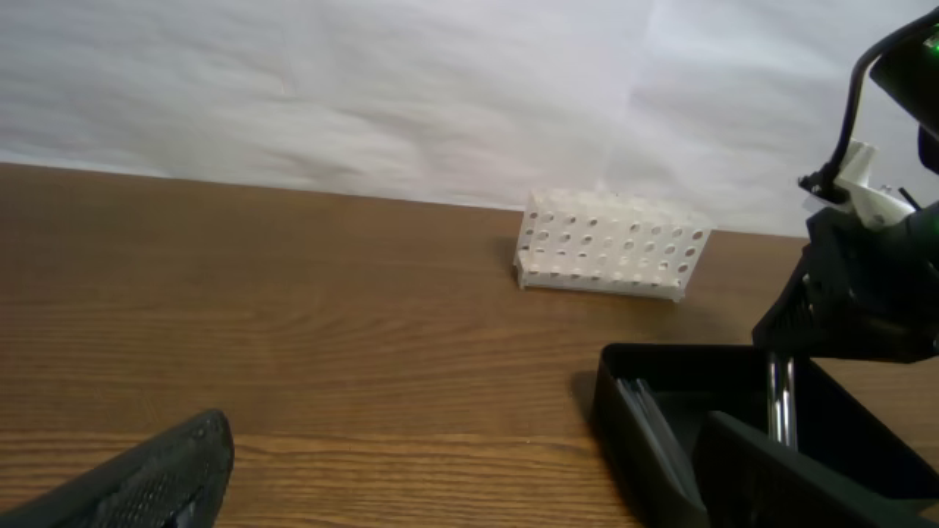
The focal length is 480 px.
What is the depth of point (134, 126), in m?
0.56
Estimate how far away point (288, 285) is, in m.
0.44
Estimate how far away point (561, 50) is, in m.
0.57
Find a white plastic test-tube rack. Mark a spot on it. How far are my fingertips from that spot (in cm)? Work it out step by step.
Where the fingertips would meet: at (460, 441), depth ≈ 9.6 cm
White plastic test-tube rack: at (608, 242), depth ≈ 48.7 cm
Forward = object depth - fingertip depth = 48.7 - 9.6 = 39.1 cm
Right of the fingertips ≈ 15.3 cm
Down from the fingertips ≈ -5.9 cm
Straight-line distance = √(forward² + right² + down²) = √(39.1² + 15.3² + (-5.9)²) = 42.4 cm
